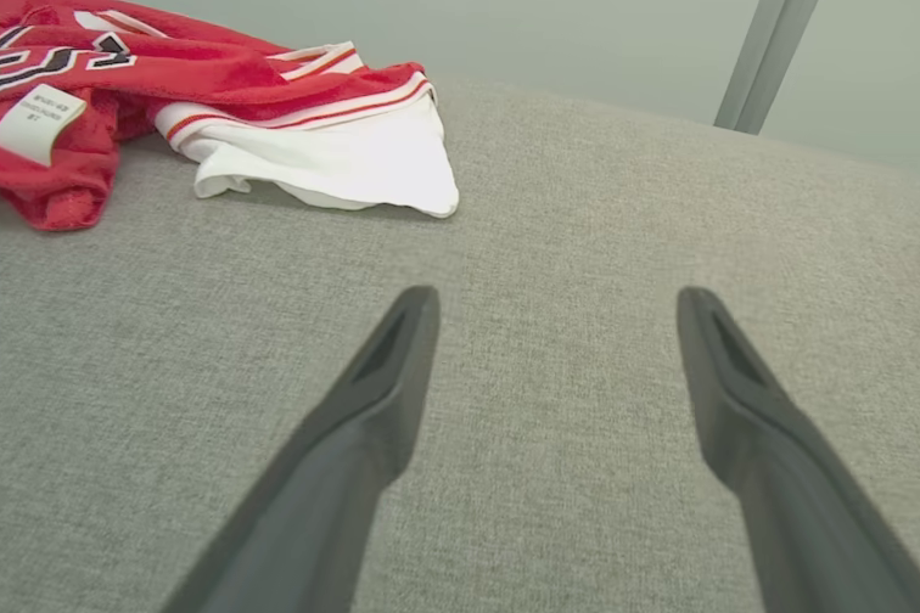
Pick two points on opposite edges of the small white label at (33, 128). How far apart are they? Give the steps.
Real size: about 2.9 cm
Opposite edges: (17, 155), (57, 90)
Apparent size = sqrt((57 - 17)^2 + (155 - 90)^2) = 76 px
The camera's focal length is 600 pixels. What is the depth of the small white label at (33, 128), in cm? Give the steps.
Depth = focal length * real size / apparent size = 600 * 2.9 / 76 = 22.9 cm
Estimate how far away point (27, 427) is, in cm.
16.9
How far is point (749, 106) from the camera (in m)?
0.704
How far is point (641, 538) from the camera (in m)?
0.181
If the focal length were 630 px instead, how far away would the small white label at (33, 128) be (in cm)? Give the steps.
Depth = focal length * real size / apparent size = 630 * 2.9 / 76 = 24.0 cm
